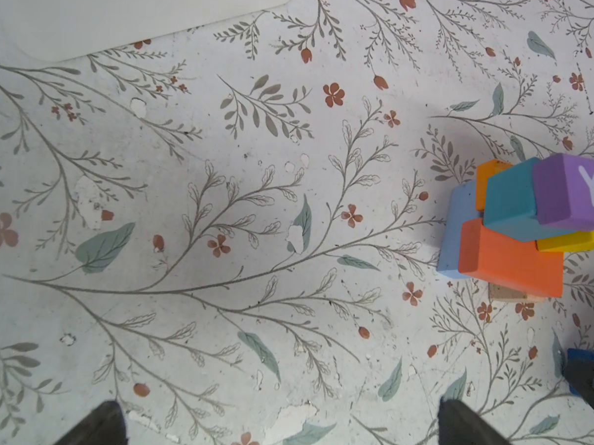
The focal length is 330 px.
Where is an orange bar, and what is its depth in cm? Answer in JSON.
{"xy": [501, 260], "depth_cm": 18.5}
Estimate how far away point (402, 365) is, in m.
0.21
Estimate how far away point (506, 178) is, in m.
0.18
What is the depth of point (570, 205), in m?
0.14
